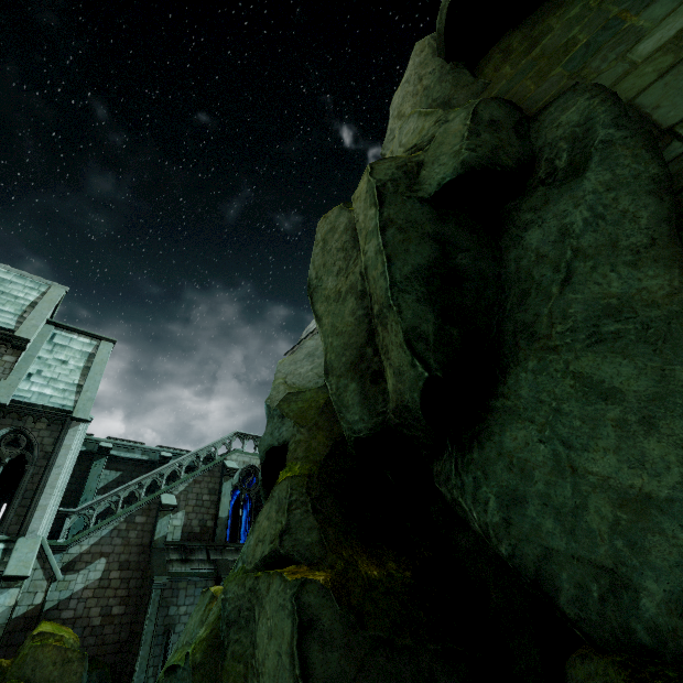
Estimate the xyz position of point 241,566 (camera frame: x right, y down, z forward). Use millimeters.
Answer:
(-1677, 3802, 5898)

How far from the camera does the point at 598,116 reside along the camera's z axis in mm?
4775

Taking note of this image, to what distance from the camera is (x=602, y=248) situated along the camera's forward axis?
4.04m

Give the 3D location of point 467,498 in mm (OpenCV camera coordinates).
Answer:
(1399, 1740, 3879)

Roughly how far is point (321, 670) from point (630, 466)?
3.86m

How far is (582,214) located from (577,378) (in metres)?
2.07

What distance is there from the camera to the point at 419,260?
4967 mm

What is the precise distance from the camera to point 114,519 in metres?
16.8

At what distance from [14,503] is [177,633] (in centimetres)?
893

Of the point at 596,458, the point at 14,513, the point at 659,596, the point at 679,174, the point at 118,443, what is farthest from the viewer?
the point at 118,443

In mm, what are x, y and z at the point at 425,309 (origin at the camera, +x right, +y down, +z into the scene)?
(1084, -414, 4524)

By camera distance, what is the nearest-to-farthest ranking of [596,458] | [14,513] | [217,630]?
1. [596,458]
2. [217,630]
3. [14,513]

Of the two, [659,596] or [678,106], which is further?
[678,106]

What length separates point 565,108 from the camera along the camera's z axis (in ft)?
17.5

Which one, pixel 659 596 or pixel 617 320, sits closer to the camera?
pixel 659 596

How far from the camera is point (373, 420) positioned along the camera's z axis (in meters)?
5.04

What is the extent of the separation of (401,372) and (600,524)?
7.82 feet

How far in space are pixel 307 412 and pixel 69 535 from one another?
606 inches

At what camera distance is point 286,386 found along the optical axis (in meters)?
13.5

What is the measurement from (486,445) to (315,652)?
3061 mm

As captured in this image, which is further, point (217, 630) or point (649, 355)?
point (217, 630)

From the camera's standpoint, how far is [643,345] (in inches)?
137

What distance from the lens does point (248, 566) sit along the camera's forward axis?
5739mm
